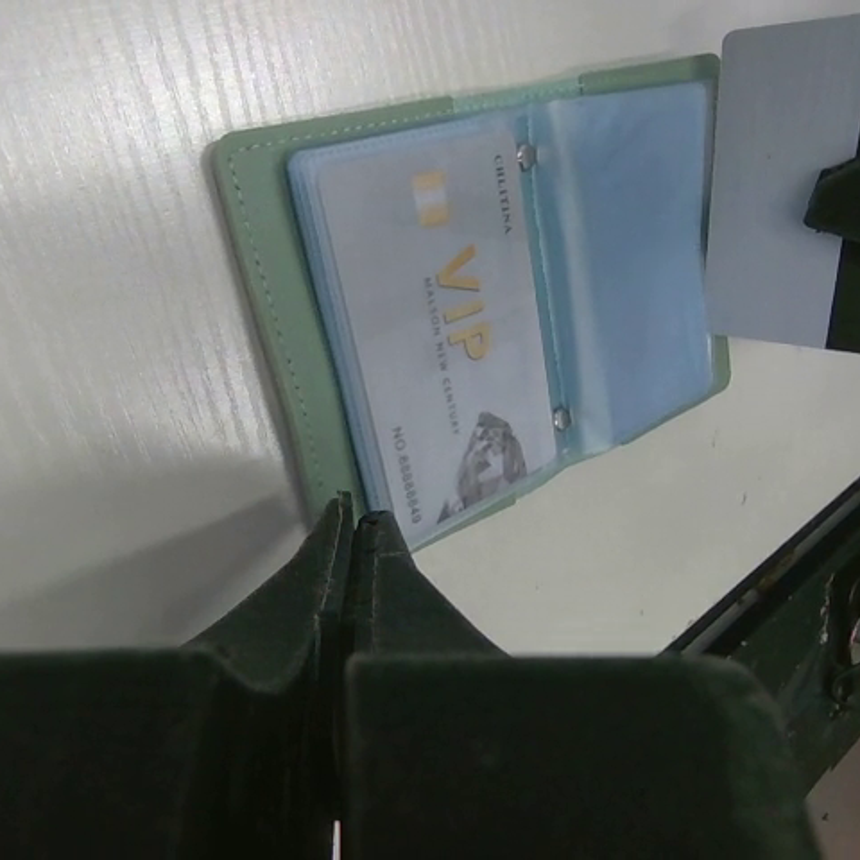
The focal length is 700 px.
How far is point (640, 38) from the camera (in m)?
0.194
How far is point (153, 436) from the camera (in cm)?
13.8
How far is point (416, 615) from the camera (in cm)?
8.8
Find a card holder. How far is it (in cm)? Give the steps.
Position in the image: (610, 205)
Endpoints: (463, 98), (527, 489)
Apparent size = sqrt((527 - 463)**2 + (489 - 98)**2) = 396 px
Physical size ~ 9.8 cm
Distance = focal length * physical size / apparent size = 700 * 9.8 / 396 = 17.3 cm
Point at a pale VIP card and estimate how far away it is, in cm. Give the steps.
Position in the image: (425, 224)
Endpoints: (410, 136), (488, 500)
Apparent size = sqrt((488 - 410)**2 + (500 - 136)**2) = 372 px
Physical size ~ 8.9 cm
Distance = focal length * physical size / apparent size = 700 * 8.9 / 372 = 16.7 cm
